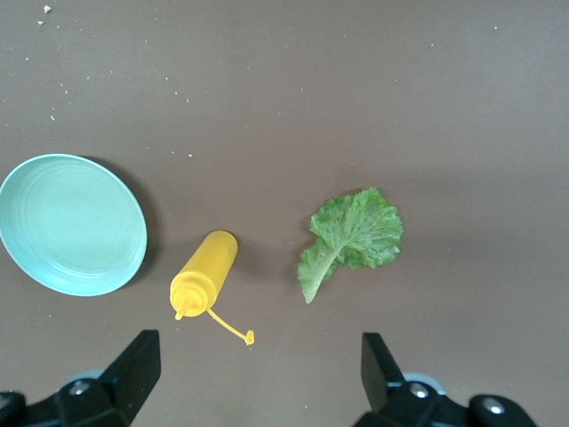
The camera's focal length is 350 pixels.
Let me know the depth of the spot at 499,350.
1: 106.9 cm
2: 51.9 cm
2
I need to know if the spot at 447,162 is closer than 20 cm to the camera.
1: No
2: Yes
1
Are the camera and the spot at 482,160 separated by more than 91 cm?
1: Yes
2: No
2
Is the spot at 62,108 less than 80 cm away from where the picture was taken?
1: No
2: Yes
2
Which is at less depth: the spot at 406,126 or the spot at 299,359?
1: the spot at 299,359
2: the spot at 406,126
2
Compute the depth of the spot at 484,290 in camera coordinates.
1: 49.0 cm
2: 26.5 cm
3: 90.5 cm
1
